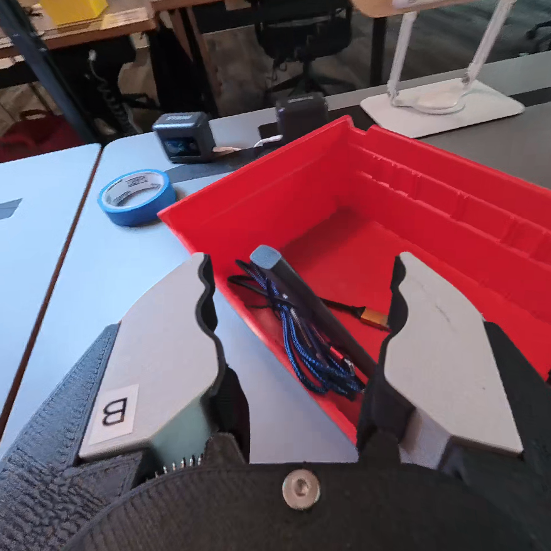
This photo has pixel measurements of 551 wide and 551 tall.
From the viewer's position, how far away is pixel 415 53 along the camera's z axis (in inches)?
100.13

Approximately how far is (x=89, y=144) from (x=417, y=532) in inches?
27.99

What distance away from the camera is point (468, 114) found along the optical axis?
1.533 feet

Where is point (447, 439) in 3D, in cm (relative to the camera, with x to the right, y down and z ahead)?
(3.4, 3.2, 5.7)

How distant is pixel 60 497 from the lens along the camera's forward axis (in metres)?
0.056

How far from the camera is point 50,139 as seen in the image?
71.67 inches

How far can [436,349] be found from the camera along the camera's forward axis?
0.075 meters

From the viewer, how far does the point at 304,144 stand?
295 millimetres

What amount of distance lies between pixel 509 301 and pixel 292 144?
244 millimetres

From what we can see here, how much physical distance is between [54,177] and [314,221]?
0.446 m

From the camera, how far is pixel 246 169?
0.279 meters

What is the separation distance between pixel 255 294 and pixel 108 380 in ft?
0.761

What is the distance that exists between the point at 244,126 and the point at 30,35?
0.354 metres

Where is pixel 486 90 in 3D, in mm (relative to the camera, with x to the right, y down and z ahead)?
(373, -325, 509)

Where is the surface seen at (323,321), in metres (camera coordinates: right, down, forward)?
(0.024, 0.022, 0.145)

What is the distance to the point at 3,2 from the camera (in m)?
0.500

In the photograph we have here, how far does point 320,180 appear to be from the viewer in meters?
0.328
